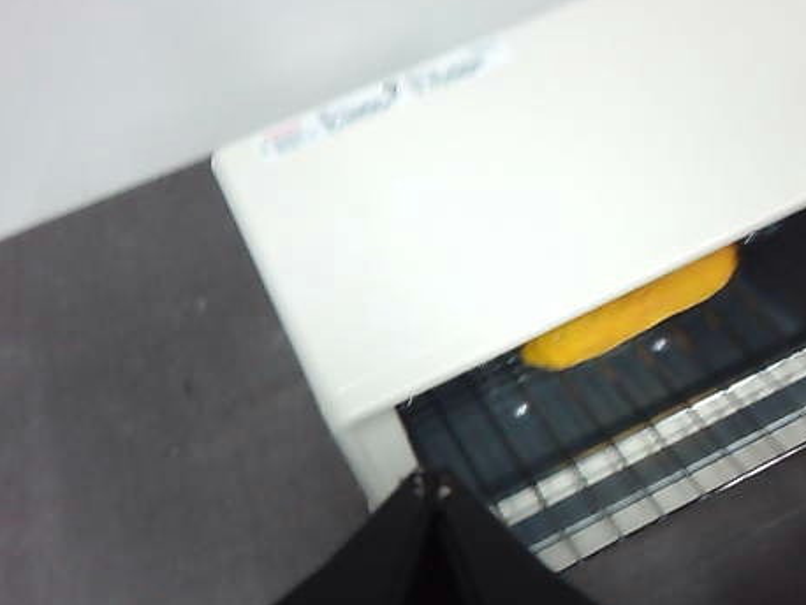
- What is the distance between the camera and the corn at (x=630, y=312) in cm?
- Its depth is about 37.3 centimeters.
- left or right to line up w/ the corn at (x=630, y=312)?
- Looks like right.
